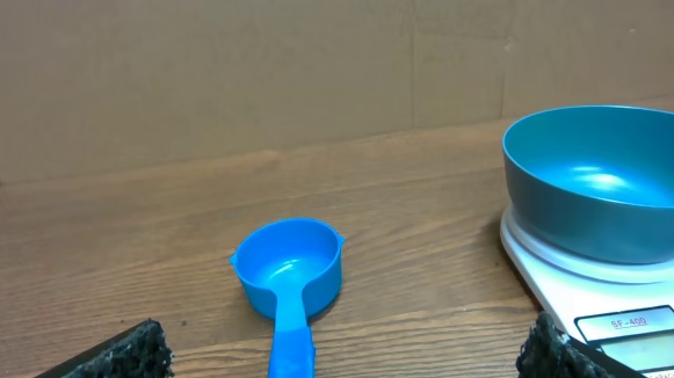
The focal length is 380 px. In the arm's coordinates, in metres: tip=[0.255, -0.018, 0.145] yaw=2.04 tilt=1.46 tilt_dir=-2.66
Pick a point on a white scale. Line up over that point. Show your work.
White scale: pixel (665, 341)
Going straight down, the gripper lands: below the image
Offset right in the image ≈ 0.188 m
Offset up in the image ≈ 0.093 m
Image right, in the arm's axes = (cos(yaw), sin(yaw)) = (cos(2.04), sin(2.04)) = (-0.452, 0.892)
Image up, in the arm's axes = (-sin(yaw), cos(yaw)) = (-0.892, -0.452)
Move = offset right × image right + offset up × image up = 0.188 × (-0.452, 0.892) + 0.093 × (-0.892, -0.452) = (-0.168, 0.126) m
Target = tip + move = (0.255, -0.018) + (-0.168, 0.126) = (0.087, 0.108) m
Distance to move = √((-0.168)² + 0.126²) = 0.210 m
Lined up before the move (within 0.02 m)? 0.210 ≥ 0.02, so no
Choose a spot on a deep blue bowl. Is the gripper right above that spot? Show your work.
Deep blue bowl: pixel (613, 180)
Going straight down, the gripper lands: below the image
Offset right in the image ≈ 0.233 m
Offset up in the image ≈ 0.244 m
Image right, in the arm's axes = (cos(yaw), sin(yaw)) = (cos(2.04), sin(2.04)) = (-0.452, 0.892)
Image up, in the arm's axes = (-sin(yaw), cos(yaw)) = (-0.892, -0.452)
Move = offset right × image right + offset up × image up = 0.233 × (-0.452, 0.892) + 0.244 × (-0.892, -0.452) = (-0.323, 0.098) m
Target = tip + move = (0.255, -0.018) + (-0.323, 0.098) = (-0.068, 0.080) m
Distance to move = √((-0.323)² + 0.098²) = 0.338 m
Lined up (within 0.02 m)? 0.338 ≥ 0.02, so no
